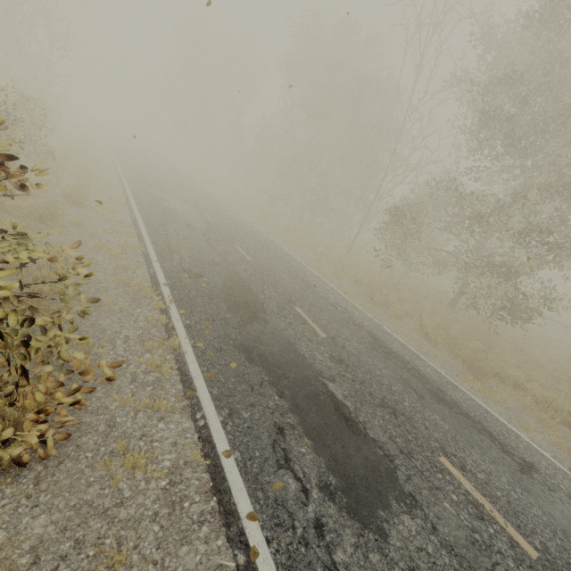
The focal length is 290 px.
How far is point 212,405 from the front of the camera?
4426 mm

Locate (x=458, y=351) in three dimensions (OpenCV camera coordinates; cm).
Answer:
(648, 246, 1071)

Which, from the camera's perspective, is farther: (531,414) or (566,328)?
(566,328)

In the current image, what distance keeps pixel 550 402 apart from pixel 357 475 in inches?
361

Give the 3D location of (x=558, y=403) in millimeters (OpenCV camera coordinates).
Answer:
(8493, 3672, 8867)

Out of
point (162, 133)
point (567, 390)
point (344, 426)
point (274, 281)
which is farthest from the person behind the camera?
point (162, 133)

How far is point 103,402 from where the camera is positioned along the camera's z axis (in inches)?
157

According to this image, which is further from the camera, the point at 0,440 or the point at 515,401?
the point at 515,401

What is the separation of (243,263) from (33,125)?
481 inches

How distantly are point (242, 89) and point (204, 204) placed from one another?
3247cm

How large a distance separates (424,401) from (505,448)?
1.78 m

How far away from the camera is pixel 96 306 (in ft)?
19.1

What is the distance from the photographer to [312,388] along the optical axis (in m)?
5.51

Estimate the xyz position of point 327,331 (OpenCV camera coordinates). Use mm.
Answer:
(1183, 1282, 7969)

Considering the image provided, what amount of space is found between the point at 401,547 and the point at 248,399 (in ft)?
8.89

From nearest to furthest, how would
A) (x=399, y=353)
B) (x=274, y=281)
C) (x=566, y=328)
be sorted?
(x=399, y=353) → (x=274, y=281) → (x=566, y=328)

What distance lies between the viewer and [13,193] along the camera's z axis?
30.0 feet

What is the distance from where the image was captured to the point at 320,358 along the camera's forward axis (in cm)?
658

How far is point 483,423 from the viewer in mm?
6688

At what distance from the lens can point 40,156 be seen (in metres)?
13.2

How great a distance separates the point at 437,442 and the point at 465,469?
537 millimetres

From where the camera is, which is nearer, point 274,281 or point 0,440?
point 0,440
